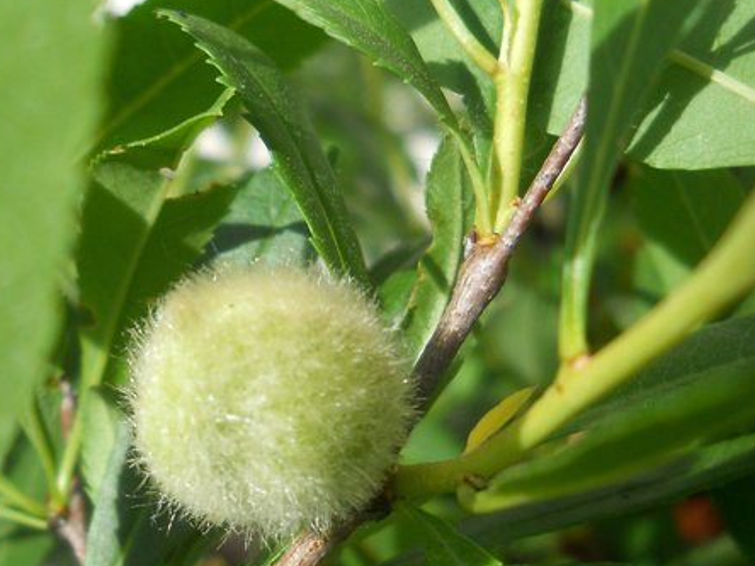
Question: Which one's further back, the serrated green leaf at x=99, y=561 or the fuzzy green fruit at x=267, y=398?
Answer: The serrated green leaf

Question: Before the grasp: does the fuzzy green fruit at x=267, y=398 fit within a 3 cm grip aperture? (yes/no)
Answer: Yes

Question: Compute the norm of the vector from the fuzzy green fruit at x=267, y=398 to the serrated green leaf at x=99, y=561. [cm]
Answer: 2.7 cm

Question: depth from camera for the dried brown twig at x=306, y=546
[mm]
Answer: 121 mm

